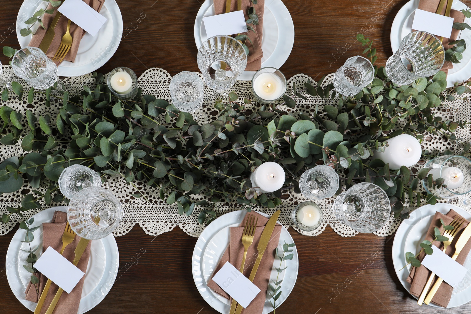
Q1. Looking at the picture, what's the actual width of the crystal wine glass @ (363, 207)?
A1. 9.8 cm

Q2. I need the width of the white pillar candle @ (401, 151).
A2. 6.1 cm

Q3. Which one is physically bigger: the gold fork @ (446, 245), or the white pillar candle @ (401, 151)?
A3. the gold fork

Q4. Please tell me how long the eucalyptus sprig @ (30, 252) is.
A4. 14.7 cm

